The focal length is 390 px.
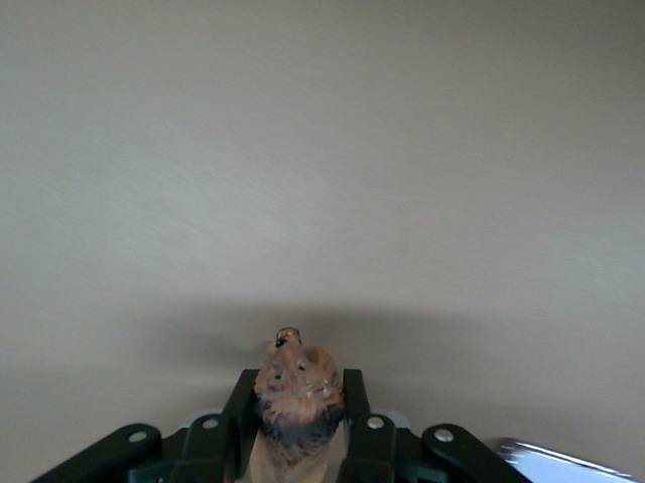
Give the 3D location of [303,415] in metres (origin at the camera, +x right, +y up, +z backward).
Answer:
(-0.007, -0.054, -0.124)

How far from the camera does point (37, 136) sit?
19.2 centimetres

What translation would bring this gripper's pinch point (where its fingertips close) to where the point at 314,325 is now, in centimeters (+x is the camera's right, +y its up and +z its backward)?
(0.5, 2.1, -3.9)

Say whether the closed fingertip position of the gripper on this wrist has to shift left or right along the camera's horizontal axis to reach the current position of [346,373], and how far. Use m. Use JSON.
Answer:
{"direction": "right", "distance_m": 0.019}

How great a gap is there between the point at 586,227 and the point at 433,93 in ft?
0.38

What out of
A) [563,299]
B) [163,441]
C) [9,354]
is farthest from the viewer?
[563,299]

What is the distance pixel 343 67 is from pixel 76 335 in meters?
0.19

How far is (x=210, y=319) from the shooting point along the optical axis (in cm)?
19.7

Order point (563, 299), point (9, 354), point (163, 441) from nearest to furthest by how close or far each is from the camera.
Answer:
point (163, 441) < point (9, 354) < point (563, 299)

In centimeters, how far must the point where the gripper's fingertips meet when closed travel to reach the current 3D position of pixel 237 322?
5.4

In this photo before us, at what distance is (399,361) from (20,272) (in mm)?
195

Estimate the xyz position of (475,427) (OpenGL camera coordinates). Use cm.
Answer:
(8.1, -9.8, -21.0)

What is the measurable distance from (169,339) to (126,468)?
10.0 cm

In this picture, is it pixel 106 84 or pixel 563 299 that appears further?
pixel 563 299

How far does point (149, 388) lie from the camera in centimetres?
19.3

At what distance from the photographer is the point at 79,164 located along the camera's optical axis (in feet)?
0.64

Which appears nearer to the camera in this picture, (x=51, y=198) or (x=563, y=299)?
(x=51, y=198)

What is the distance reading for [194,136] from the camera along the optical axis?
0.20 m

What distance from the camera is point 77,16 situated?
7.74 inches

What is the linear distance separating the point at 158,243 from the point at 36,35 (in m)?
0.12

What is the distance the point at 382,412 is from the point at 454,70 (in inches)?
7.46

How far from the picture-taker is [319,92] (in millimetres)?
208

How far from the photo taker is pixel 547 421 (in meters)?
0.21

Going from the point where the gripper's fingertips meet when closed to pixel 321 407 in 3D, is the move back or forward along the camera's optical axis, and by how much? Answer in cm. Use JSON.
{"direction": "back", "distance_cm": 3.8}

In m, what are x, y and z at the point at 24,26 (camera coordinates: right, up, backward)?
(-0.150, 0.109, -0.194)

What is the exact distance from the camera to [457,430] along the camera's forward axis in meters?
0.11

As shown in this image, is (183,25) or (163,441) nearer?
(163,441)
